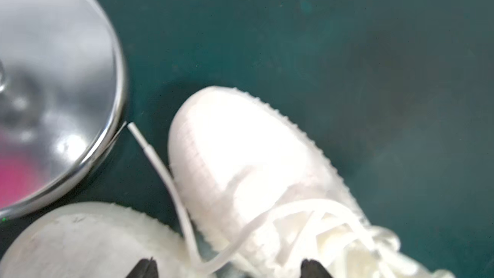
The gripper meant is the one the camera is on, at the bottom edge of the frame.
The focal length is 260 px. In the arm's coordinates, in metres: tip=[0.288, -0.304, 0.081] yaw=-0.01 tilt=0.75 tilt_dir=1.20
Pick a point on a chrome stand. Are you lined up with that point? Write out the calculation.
Chrome stand: at (45, 48)
Going straight down, the gripper lands at: (202, 249)
Gap right in the image ≈ -0.086 m
Gap up in the image ≈ 0.099 m
Image right, in the arm's axes = (cos(yaw), sin(yaw)) = (cos(-0.01), sin(-0.01)) = (1.000, -0.010)
Image up, in the arm's axes = (-sin(yaw), cos(yaw)) = (0.010, 1.000)
Move = gap right × image right + gap up × image up = -0.086 × (1.000, -0.010) + 0.099 × (0.010, 1.000) = (-0.085, 0.100) m
Target = tip + move = (0.288, -0.304) + (-0.085, 0.100) = (0.203, -0.204) m
Distance to move = √((-0.085)² + 0.100²) = 0.131 m
Lined up (within 0.02 m)? 0.131 ≥ 0.02, so no
